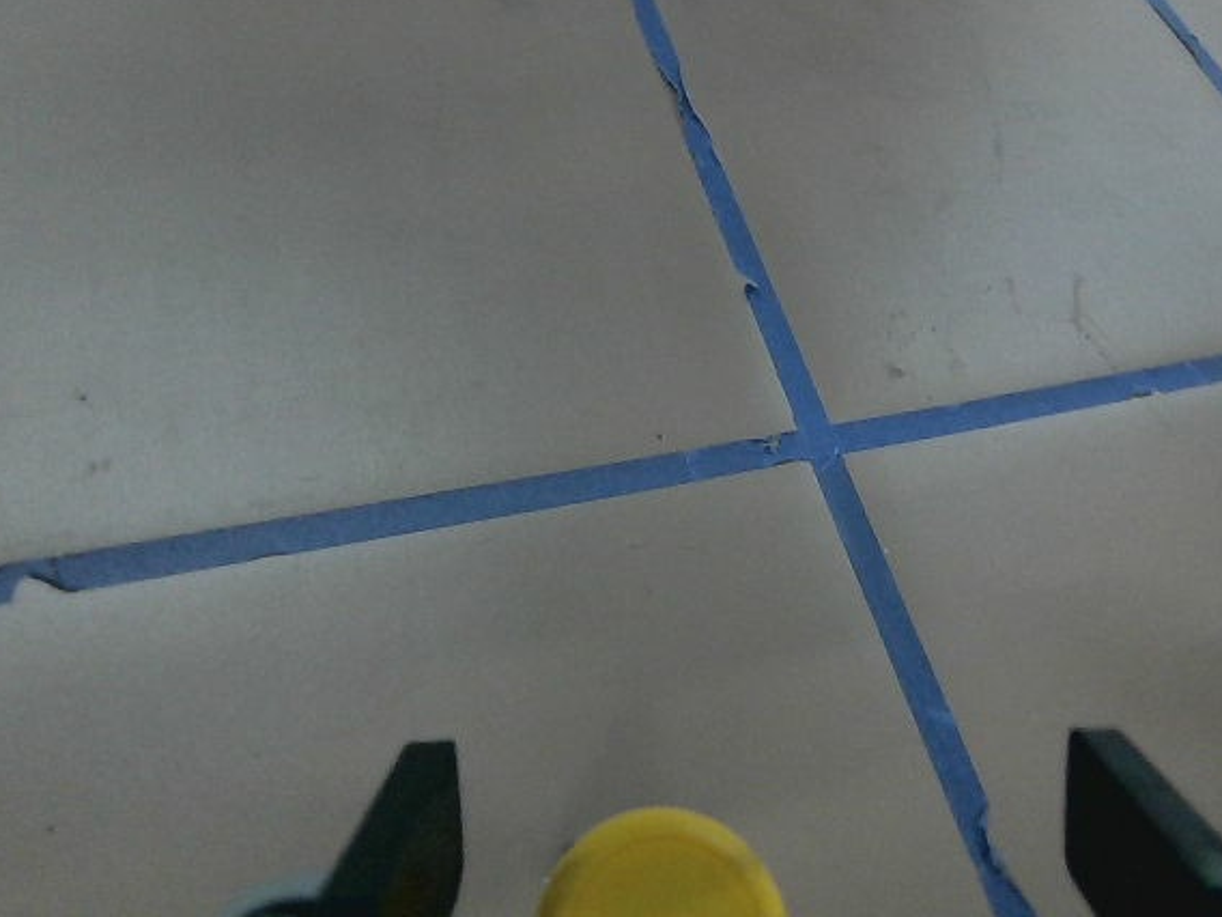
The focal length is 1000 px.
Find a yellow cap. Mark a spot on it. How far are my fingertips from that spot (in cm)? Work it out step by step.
Where the fingertips would meet: pixel (756, 768), depth: about 16.0 cm
Yellow cap: pixel (650, 862), depth: about 20.0 cm
Forward = object depth - fingertip depth = 20.0 - 16.0 = 4.0 cm
Right of the fingertips: about -1.9 cm
Down from the fingertips: about 3.4 cm
Total distance = sqrt(forward^2 + right^2 + down^2) = sqrt(4.0^2 + (-1.9)^2 + 3.4^2) = 5.6 cm
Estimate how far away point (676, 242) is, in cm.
32.3
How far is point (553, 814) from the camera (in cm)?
22.3
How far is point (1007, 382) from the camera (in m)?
0.313
